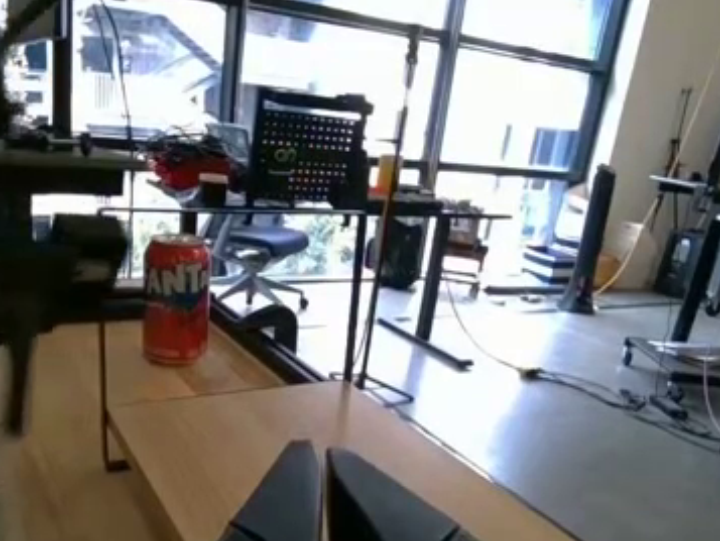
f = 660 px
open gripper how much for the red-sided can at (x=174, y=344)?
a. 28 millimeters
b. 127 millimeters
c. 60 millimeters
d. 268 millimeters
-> c.
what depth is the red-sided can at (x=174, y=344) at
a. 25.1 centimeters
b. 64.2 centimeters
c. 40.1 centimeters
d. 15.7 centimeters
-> b.
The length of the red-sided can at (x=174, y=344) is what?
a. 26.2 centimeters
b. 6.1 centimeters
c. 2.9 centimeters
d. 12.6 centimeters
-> d.
